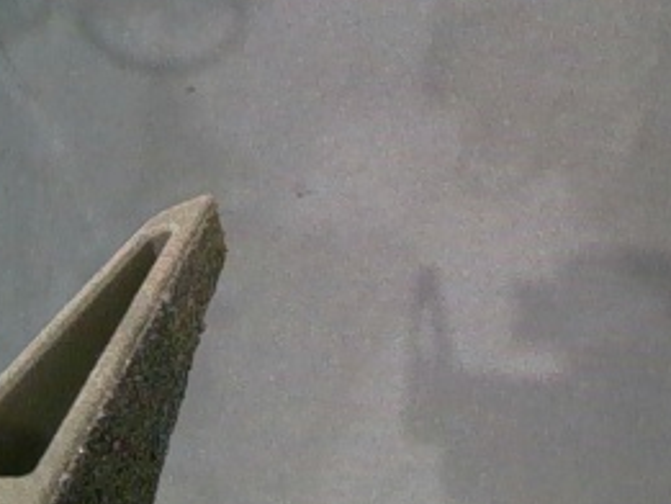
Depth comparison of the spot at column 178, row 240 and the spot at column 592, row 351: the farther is the spot at column 592, row 351.
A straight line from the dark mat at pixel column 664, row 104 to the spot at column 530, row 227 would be 6.3 cm long.
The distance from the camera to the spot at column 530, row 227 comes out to 29.1 cm.
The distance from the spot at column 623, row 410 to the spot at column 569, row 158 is 9.2 cm.
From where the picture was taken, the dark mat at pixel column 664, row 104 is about 27.8 cm away.
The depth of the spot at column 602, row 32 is 28.3 cm.
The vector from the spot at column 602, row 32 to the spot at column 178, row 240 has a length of 21.8 cm.
